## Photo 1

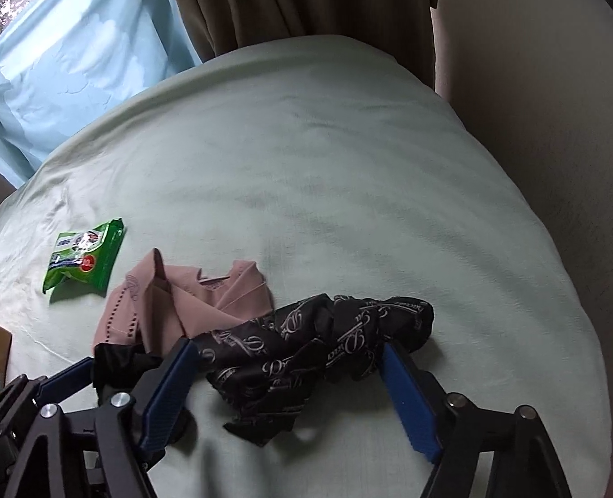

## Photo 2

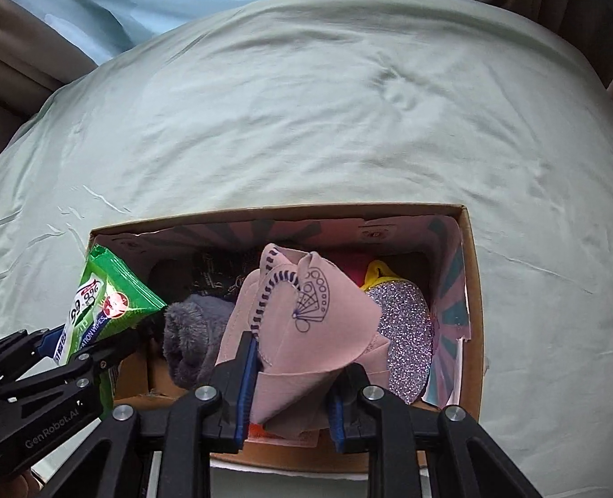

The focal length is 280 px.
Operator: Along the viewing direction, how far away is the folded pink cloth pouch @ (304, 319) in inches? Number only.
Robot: 3.4
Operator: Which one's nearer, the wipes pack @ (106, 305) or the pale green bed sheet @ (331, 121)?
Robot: wipes pack
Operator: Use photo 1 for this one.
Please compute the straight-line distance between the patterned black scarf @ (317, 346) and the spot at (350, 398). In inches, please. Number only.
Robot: 1.6
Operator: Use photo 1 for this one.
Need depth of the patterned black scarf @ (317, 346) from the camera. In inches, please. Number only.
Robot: 4.1
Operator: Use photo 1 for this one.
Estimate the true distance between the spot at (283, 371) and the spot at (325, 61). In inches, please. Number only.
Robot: 17.0
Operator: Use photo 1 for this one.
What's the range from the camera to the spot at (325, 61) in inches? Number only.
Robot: 14.2
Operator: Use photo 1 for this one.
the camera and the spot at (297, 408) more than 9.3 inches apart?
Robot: No
